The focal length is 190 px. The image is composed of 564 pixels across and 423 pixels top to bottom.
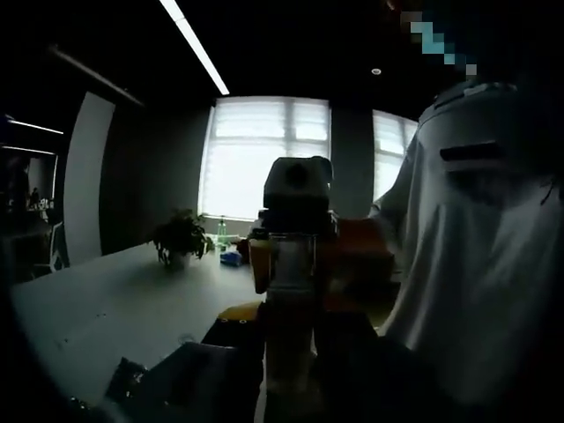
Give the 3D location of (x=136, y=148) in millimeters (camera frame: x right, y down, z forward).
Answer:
(-2544, -1062, 2274)

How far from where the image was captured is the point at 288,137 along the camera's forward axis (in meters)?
2.400

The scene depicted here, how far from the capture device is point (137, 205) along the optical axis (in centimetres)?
230.5

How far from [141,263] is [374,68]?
2982 millimetres

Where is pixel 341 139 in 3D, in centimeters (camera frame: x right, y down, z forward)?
(77.0, -97.8, 234.7)

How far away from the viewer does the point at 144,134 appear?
2277 mm

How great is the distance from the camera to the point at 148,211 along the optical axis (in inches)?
91.56

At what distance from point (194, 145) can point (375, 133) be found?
104.29 inches

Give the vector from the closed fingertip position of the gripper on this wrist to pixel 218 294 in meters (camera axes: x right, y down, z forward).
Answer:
(-0.294, 0.324, 0.610)

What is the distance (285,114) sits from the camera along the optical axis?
93.44 inches

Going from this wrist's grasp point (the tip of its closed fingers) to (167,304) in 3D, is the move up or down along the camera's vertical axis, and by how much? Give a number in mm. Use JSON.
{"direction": "down", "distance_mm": 320}

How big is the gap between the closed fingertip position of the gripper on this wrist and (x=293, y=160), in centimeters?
14.0

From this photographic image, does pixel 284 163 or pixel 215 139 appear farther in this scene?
pixel 215 139

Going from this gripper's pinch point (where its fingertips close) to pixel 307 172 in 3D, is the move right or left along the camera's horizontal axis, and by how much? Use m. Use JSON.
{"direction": "right", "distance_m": 0.029}

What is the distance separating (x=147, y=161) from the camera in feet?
7.539

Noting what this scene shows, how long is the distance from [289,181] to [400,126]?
3074 mm

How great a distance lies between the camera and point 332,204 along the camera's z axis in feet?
7.896

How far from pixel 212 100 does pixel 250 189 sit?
60.14 inches

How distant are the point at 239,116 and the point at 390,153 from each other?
90.07 inches

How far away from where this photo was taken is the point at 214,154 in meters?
2.415

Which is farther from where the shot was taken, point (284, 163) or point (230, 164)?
point (230, 164)

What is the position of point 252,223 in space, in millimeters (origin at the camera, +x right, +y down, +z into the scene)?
(-436, 166, 2436)

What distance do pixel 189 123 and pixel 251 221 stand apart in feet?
5.769

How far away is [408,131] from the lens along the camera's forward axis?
2319 mm

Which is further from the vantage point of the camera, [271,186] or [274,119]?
[274,119]
